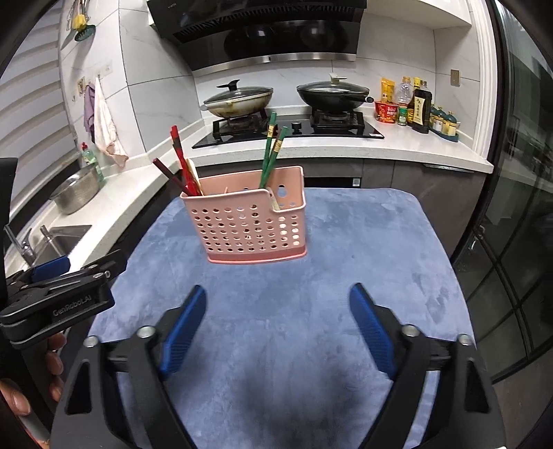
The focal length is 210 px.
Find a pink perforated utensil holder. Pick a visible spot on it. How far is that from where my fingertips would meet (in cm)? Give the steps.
Where the fingertips would meet: pixel (279, 291), depth ≈ 12.9 cm
Pink perforated utensil holder: pixel (238, 226), depth ≈ 32.6 cm
Forward = object depth - fingertip depth = 32.6 - 12.9 = 19.7 cm
Right of the fingertips ≈ -6.1 cm
Down from the fingertips ≈ -4.5 cm
Distance = sqrt(forward^2 + right^2 + down^2) = sqrt(19.7^2 + (-6.1)^2 + (-4.5)^2) = 21.1 cm
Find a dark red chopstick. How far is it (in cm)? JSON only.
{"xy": [175, 178], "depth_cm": 27.9}
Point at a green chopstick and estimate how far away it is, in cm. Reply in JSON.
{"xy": [275, 152], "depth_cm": 28.8}
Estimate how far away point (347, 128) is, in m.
0.765
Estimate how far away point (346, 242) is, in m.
0.391
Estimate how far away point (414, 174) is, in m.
0.658
